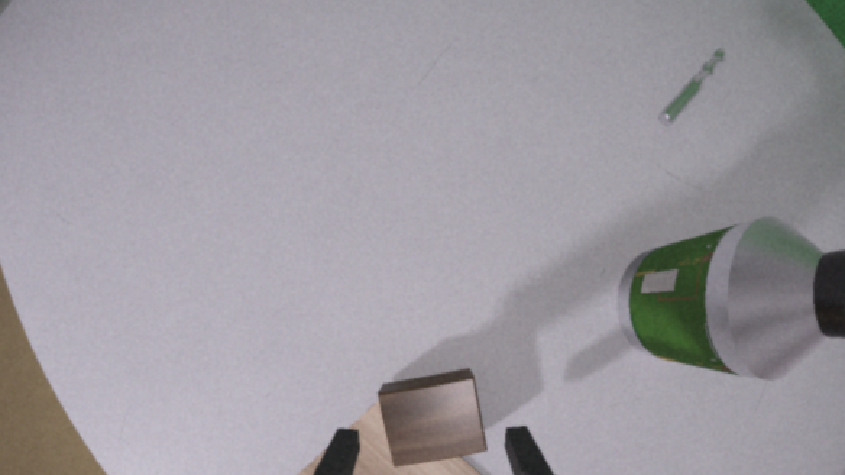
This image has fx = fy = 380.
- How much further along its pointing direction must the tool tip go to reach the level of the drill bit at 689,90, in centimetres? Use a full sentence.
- Projected onto the approach axis, the distance from the fingertips to the drill bit at 689,90 comes to 6.1 centimetres.
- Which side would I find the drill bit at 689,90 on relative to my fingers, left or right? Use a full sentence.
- Aligning the TCP with the drill bit at 689,90 requires a shift to the right.
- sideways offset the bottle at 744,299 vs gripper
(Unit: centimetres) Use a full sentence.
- Compared with the fingertips, the bottle at 744,299 sits off to the side by 11.0 centimetres to the right.
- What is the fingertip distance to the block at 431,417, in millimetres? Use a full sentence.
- From the end effector fingertips to the block at 431,417 it is 11 millimetres.
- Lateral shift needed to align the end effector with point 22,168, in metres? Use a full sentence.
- To line the gripper up with point 22,168, it needs to move 0.408 metres to the left.
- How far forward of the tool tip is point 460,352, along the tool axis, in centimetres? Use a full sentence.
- The remaining forward travel before the fingers are even with point 460,352 is 3.8 centimetres.
